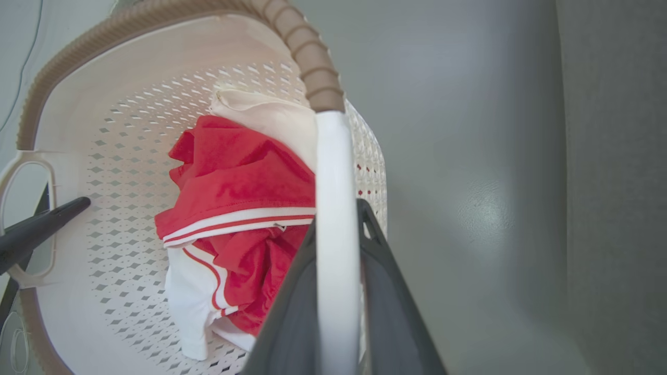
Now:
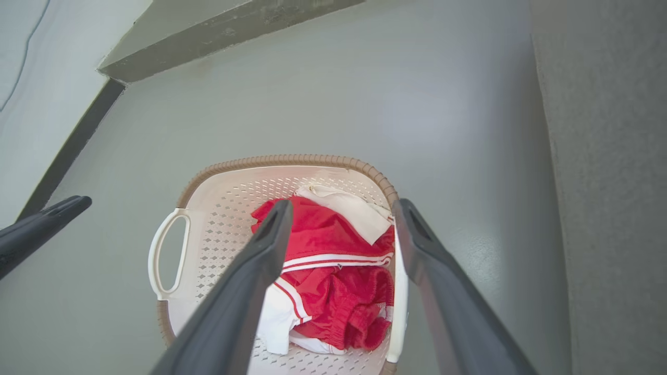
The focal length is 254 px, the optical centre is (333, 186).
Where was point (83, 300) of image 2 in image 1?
hidden
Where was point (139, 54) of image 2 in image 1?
out of view
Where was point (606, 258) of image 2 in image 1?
[592, 90]
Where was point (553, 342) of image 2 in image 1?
[547, 206]
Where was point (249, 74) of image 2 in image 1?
out of view
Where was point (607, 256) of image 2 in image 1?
[593, 88]
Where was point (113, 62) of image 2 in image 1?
out of view
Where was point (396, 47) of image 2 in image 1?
out of view
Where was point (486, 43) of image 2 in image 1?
out of view
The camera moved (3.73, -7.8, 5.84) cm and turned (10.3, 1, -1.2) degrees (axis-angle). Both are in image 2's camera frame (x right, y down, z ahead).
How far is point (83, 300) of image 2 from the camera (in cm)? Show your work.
In image 1: hidden, so can't triangulate
Depth by eye: about 61.7 cm
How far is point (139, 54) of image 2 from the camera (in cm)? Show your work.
In image 1: out of view, so can't triangulate
Depth by eye: about 67.2 cm
